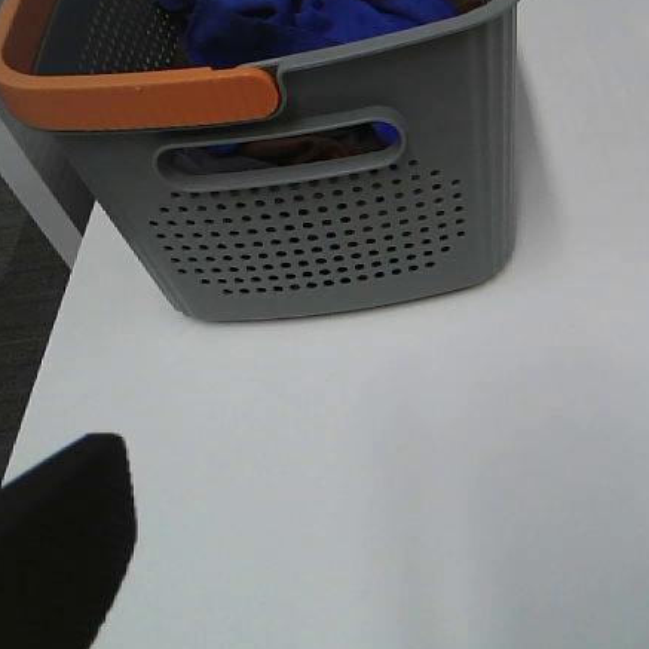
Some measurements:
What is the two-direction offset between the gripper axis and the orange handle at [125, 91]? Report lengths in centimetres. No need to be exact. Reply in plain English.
That's 12 cm left and 4 cm up.
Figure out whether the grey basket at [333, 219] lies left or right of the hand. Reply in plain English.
I'm going with left.
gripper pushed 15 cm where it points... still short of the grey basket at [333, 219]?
Yep
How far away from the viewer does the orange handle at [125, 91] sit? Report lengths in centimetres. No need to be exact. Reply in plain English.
The orange handle at [125, 91] sits about 32 cm away.
